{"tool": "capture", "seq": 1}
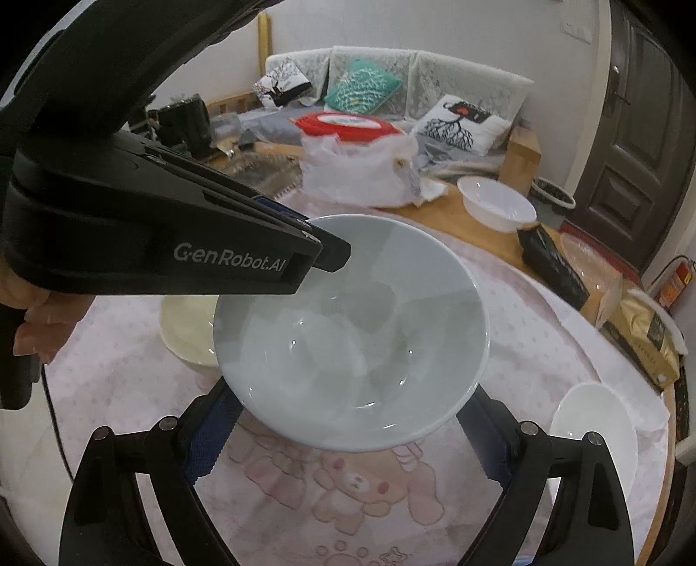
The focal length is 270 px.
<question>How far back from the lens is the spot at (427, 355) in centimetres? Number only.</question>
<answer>12.4</answer>
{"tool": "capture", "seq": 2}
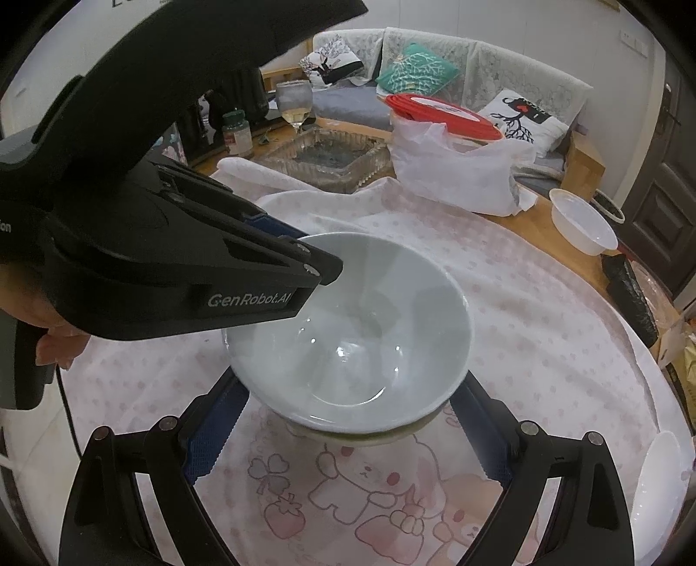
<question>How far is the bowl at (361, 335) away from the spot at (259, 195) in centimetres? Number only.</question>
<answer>23.8</answer>
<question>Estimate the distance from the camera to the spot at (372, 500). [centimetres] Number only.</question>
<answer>12.9</answer>
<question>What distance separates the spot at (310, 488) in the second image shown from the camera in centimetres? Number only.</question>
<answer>13.4</answer>
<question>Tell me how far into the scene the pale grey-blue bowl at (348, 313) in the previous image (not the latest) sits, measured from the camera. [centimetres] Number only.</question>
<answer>15.1</answer>
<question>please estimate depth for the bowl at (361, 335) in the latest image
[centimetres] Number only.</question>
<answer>15.6</answer>
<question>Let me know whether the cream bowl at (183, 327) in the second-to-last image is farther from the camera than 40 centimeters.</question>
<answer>no</answer>
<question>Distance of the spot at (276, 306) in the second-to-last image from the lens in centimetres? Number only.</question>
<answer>13.3</answer>
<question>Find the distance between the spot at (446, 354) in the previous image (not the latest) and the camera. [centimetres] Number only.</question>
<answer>11.3</answer>
